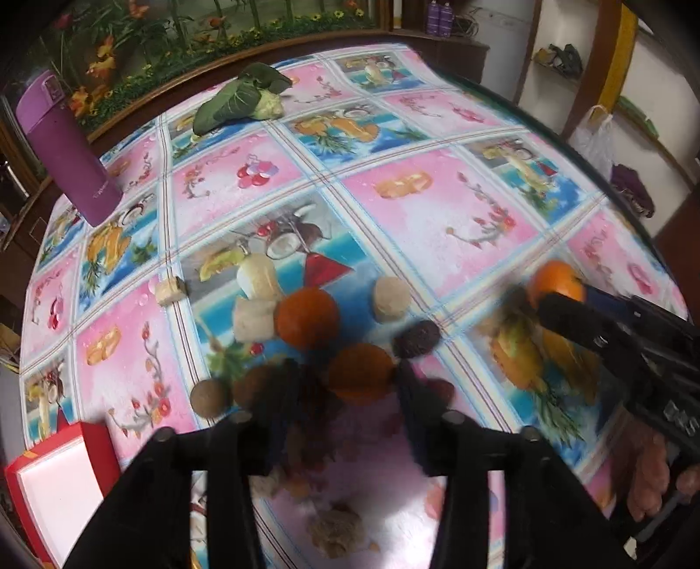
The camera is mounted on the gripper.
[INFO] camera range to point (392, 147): 9.3 inches
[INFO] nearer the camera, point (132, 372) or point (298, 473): point (298, 473)
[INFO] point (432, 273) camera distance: 6.7 inches
